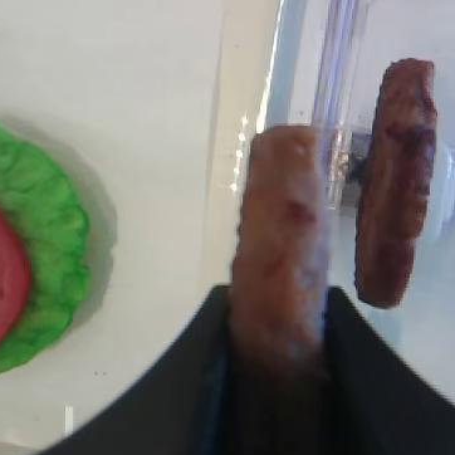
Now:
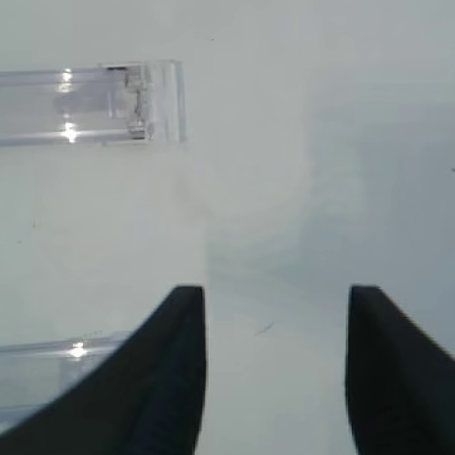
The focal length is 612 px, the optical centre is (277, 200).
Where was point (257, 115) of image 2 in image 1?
out of view
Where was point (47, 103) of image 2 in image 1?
out of view
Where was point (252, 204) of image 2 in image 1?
out of view
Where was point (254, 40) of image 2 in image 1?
out of view
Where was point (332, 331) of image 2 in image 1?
out of view
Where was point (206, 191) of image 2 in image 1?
out of view
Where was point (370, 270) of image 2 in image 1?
out of view
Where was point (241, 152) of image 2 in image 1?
out of view
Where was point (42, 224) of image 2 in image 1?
out of view
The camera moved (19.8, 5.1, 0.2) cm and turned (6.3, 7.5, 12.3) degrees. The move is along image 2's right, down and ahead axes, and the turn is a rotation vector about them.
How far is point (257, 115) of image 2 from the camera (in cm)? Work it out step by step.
Same point in image 1: out of view, so can't triangulate
Depth: about 29.0 cm
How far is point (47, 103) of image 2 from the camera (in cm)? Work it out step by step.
Same point in image 1: out of view, so can't triangulate
Depth: about 28.2 cm
